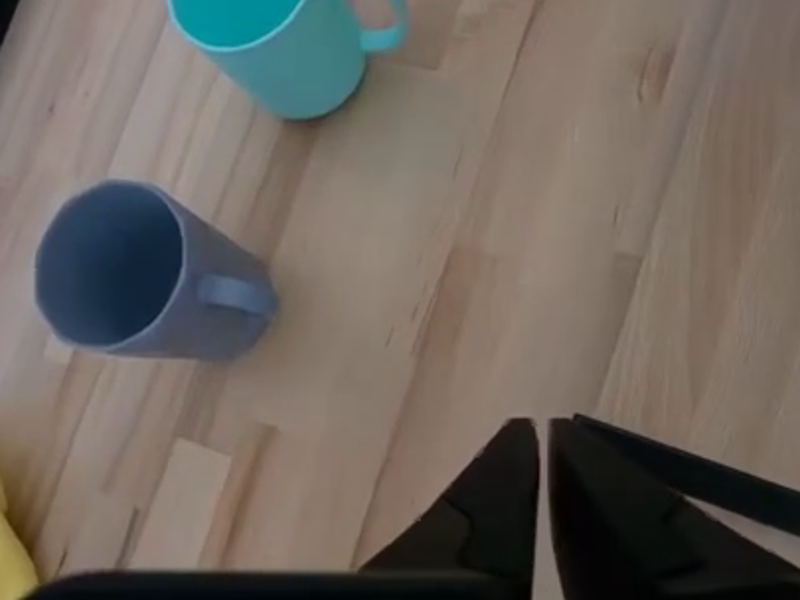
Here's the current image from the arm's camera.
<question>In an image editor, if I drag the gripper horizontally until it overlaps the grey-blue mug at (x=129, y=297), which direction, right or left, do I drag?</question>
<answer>Left.</answer>
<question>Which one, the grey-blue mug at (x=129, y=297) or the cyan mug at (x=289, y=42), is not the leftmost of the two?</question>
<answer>The cyan mug.</answer>
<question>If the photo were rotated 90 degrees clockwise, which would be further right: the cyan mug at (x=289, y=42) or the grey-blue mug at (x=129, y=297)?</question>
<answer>The cyan mug.</answer>
